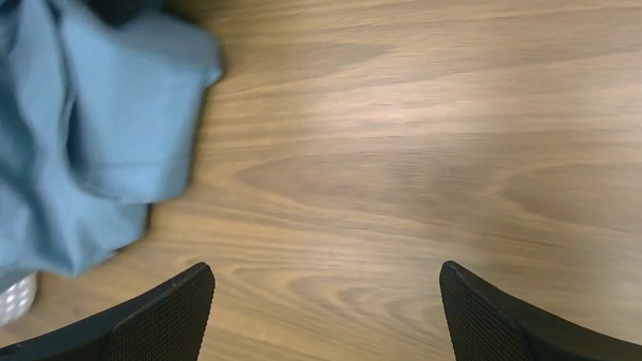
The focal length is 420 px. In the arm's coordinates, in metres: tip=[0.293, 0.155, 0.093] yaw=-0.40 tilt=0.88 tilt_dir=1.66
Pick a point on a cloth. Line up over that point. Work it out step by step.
Cloth: pixel (107, 76)
Going straight down, the gripper lands at: (403, 236)
Offset right in the picture ≈ -0.185 m
Offset up in the picture ≈ 0.096 m
Picture right, in the arm's axes = (cos(yaw), sin(yaw)) = (cos(-0.40), sin(-0.40)) = (0.921, -0.389)
Picture up, in the arm's axes = (-sin(yaw), cos(yaw)) = (0.389, 0.921)
Move = offset right × picture right + offset up × picture up = -0.185 × (0.921, -0.389) + 0.096 × (0.389, 0.921) = (-0.133, 0.160) m
Goal = tip + move = (0.293, 0.155) + (-0.133, 0.160) = (0.160, 0.315) m
Length of the move = √((-0.133)² + 0.160²) = 0.208 m
Lined up already (within 0.02 m)? 0.208 ≥ 0.02, so no
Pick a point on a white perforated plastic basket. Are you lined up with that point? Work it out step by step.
White perforated plastic basket: pixel (15, 299)
Going straight down, the gripper lands at: (403, 236)
Offset right in the picture ≈ -0.367 m
Offset up in the picture ≈ -0.082 m
Picture right, in the arm's axes = (cos(yaw), sin(yaw)) = (cos(-0.40), sin(-0.40)) = (0.921, -0.389)
Picture up, in the arm's axes = (-sin(yaw), cos(yaw)) = (0.389, 0.921)
Move = offset right × picture right + offset up × picture up = -0.367 × (0.921, -0.389) + (-0.082) × (0.389, 0.921) = (-0.370, 0.067) m
Goal = tip + move = (0.293, 0.155) + (-0.370, 0.067) = (-0.077, 0.222) m
Length of the move = √((-0.370)² + 0.067²) = 0.376 m
Lined up (within 0.02 m)? 0.376 ≥ 0.02, so no
